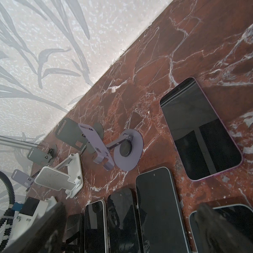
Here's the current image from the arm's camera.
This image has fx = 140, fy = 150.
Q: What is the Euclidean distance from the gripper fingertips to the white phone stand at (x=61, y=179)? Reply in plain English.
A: The separation between the fingertips and the white phone stand at (x=61, y=179) measures 13.1 in.
